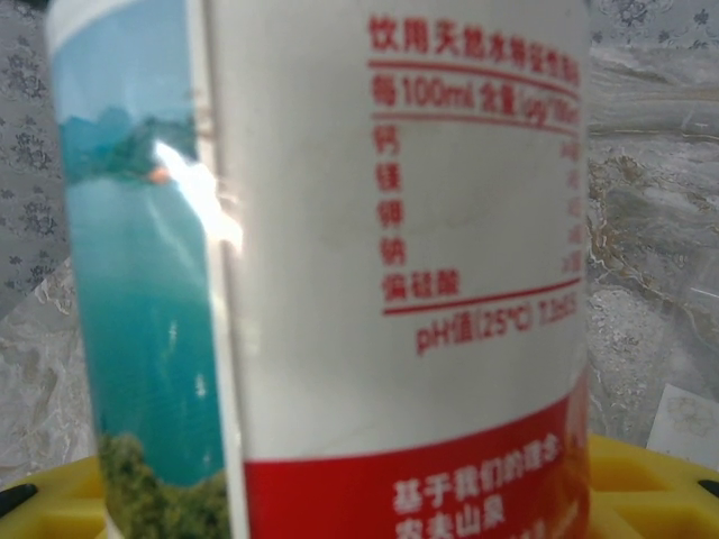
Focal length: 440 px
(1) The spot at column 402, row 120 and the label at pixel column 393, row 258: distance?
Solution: roughly 1.5 cm
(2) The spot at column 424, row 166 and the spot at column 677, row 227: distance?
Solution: roughly 34.7 cm
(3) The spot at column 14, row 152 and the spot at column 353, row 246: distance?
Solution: roughly 65.4 cm
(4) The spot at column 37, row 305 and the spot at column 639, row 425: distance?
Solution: roughly 60.0 cm
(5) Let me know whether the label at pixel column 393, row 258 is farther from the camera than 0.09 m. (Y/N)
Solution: N
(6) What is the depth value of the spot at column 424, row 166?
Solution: roughly 4.8 cm
